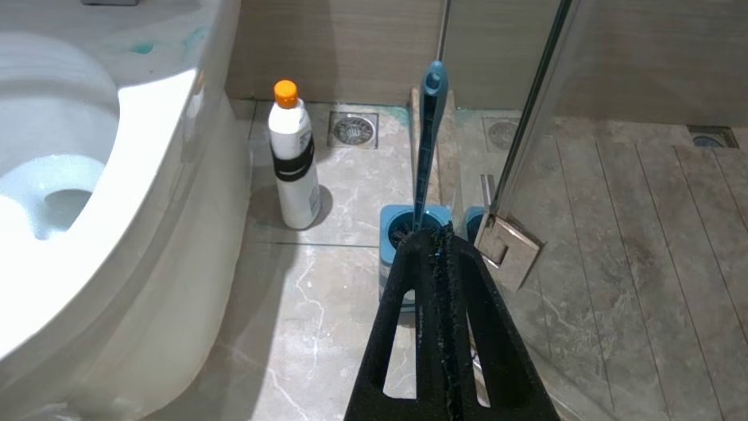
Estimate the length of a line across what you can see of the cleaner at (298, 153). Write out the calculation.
Real size ~ 5.8 cm
Opposite edges: (272, 157), (314, 151)
Apparent size = sqrt((314 - 272)**2 + (157 - 151)**2) = 42 px
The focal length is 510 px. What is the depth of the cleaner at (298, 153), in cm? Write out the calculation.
Depth = focal length * real size / apparent size = 510 * 5.8 / 42 = 70.4 cm
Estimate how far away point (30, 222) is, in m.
0.60
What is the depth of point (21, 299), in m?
0.34
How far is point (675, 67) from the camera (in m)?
0.30
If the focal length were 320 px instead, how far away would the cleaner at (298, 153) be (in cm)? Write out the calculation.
Depth = focal length * real size / apparent size = 320 * 5.8 / 42 = 44.2 cm
